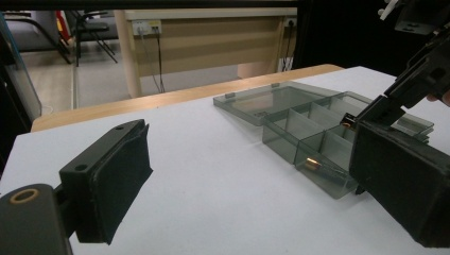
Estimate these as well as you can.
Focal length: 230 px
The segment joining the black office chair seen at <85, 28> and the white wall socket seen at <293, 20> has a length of 274.6 cm.
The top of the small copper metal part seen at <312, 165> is 2.8 cm above the work surface.
